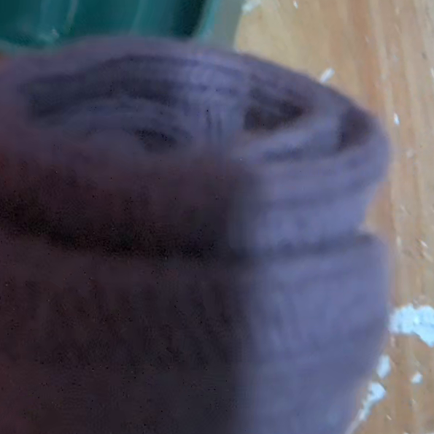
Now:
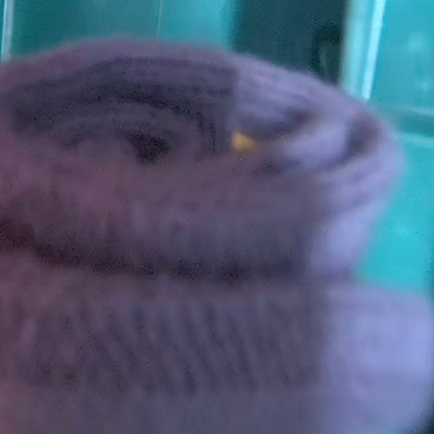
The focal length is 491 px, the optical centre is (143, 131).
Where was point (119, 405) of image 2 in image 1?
moved
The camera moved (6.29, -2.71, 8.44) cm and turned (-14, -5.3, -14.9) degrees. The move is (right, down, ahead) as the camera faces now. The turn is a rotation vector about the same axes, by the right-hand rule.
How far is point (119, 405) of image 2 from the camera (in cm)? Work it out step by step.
Same point in image 1: it moved, so can't triangulate
Depth by eye ~ 5.8 cm
